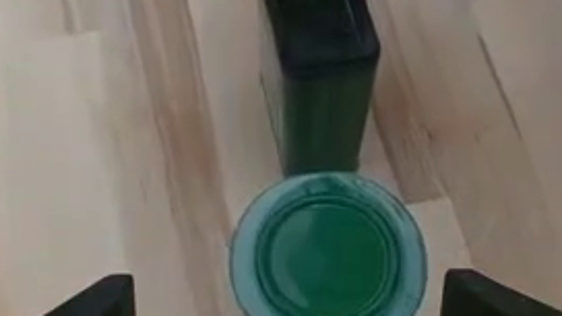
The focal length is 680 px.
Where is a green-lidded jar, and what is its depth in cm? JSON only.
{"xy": [329, 265], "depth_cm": 15.4}
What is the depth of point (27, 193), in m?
0.289
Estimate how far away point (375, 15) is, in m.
0.313
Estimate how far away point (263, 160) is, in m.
0.287
